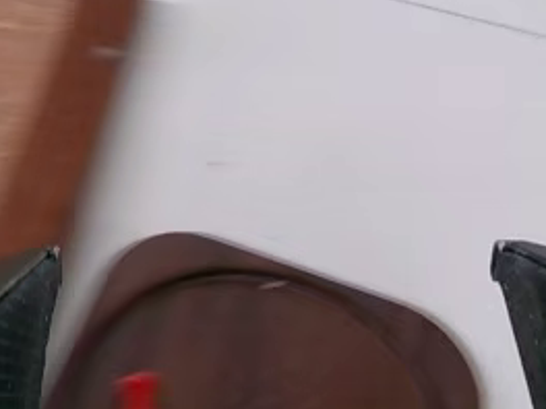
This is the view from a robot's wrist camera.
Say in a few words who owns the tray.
Can't tell from the photo
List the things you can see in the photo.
Brown tray, red object, white surface, brown wooden-looking edge, black gripper fingers
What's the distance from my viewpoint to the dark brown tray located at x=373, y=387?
~18.0 centimetres.
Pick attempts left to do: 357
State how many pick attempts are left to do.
There are 357 pick attempts left to do.
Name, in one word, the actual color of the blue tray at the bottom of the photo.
Brown
